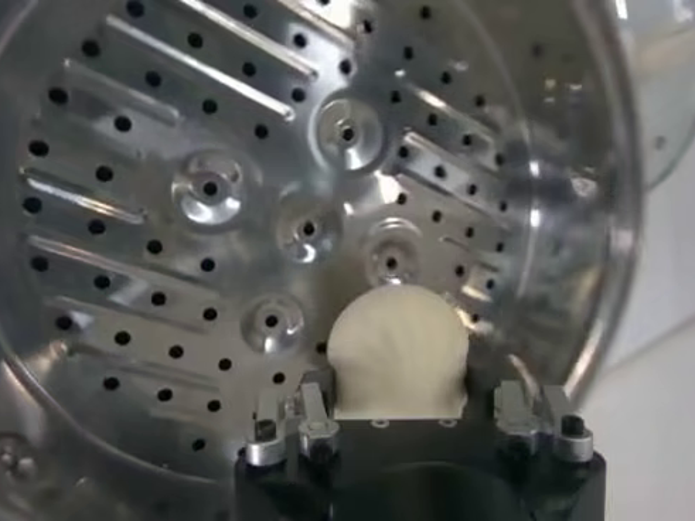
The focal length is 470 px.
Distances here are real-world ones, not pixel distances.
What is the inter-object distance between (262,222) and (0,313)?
116 mm

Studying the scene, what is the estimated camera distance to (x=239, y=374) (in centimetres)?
24.7

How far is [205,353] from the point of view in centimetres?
24.0

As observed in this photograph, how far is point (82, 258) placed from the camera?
214 mm

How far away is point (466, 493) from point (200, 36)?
0.683ft

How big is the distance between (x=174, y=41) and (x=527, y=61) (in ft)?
0.576

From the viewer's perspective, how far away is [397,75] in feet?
0.796

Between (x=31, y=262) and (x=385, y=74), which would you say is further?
(x=385, y=74)

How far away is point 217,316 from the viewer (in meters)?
0.238

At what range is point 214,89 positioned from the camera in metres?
0.217

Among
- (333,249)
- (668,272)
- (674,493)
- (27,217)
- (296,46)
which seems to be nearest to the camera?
(27,217)

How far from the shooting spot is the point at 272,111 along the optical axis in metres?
0.226

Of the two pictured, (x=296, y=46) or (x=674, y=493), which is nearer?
(x=296, y=46)

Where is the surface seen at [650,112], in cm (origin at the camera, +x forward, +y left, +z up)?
(48.3, -32.9, 16.1)

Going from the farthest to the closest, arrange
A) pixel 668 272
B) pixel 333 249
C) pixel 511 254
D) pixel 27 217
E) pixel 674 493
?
pixel 668 272 → pixel 674 493 → pixel 511 254 → pixel 333 249 → pixel 27 217

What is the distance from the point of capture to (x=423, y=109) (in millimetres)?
251

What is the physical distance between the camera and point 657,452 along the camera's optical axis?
43.1 cm

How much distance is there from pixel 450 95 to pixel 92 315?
211mm

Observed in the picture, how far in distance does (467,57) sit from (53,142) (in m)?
0.204

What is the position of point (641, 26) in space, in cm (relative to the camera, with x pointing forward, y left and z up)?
(46.1, -30.4, 24.2)

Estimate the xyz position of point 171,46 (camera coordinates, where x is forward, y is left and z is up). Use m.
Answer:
(0.208, 0.075, 0.092)

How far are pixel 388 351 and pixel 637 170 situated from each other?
14.7 cm

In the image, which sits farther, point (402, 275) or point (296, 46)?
point (402, 275)
